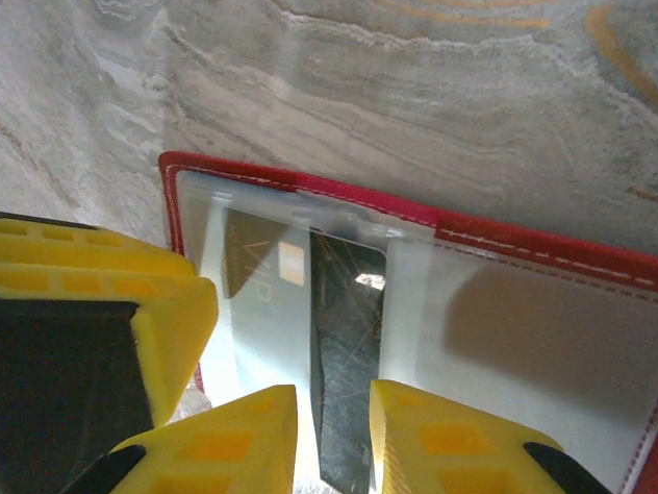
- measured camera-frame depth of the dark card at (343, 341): 0.105 meters
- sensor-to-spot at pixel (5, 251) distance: 0.106 meters
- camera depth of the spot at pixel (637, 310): 0.067 meters
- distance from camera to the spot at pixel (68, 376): 0.085 meters
